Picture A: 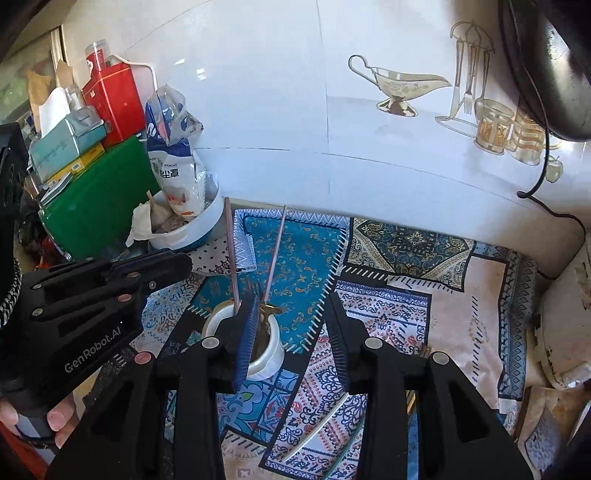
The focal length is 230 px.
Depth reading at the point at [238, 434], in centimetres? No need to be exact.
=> About 22 centimeters.
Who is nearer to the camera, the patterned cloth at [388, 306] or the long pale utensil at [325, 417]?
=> The long pale utensil.
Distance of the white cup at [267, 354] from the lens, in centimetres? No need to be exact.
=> About 22 centimeters.
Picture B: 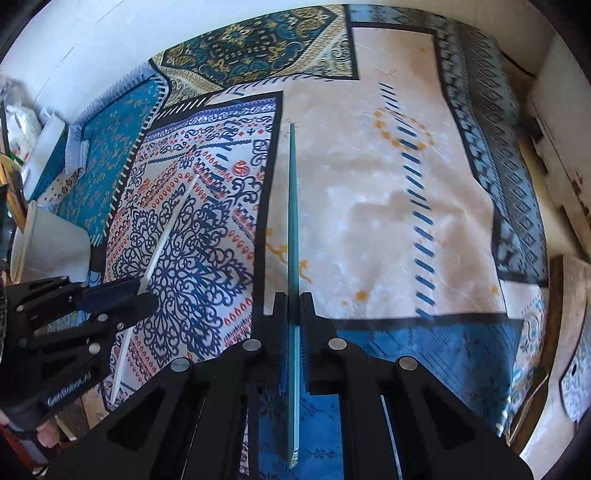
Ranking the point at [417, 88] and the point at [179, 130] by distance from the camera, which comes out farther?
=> The point at [179, 130].
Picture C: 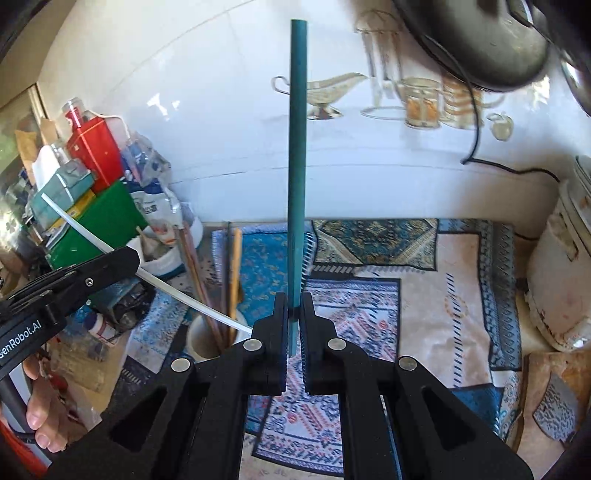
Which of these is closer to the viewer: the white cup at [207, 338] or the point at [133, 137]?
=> The white cup at [207, 338].
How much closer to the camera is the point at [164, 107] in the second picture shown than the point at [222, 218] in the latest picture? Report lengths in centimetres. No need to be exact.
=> 31 centimeters.
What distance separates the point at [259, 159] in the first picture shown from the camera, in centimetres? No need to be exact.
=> About 39 centimeters.
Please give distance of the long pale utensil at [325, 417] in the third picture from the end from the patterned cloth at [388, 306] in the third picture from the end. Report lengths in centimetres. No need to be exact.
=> About 20 centimeters.
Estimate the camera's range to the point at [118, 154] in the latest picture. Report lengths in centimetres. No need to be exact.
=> About 44 centimeters.
